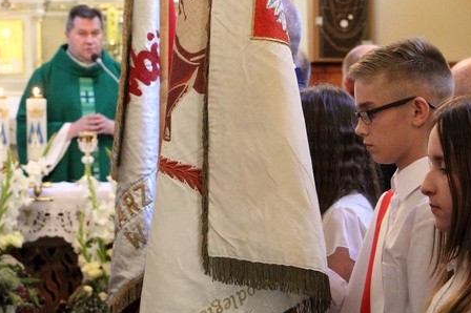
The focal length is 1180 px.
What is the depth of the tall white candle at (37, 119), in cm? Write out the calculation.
Opposite edges: (36, 86), (36, 161)
True size: about 33.8 cm
Size in pixels = 161 - 86 = 75 px
Depth = focal length * true size / size in pixels = 1180 * 33.8 / 75 = 531.8 cm
